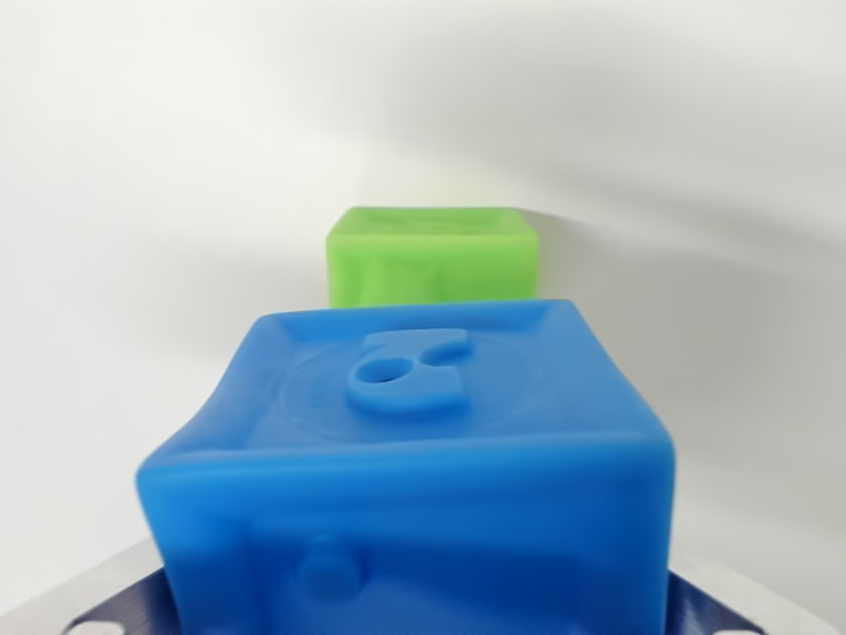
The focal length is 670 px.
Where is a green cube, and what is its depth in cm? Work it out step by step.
Location: (389, 254)
Edges: (328, 257), (537, 257)
Apparent span = 537 - 328 = 209 px
Physical span ~ 5.5 cm
Distance from the camera = focal length * physical span / apparent span = 670 * 5.5 / 209 = 17.6 cm
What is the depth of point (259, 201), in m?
0.224
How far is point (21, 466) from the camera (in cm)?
25.1
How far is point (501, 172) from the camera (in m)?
0.222
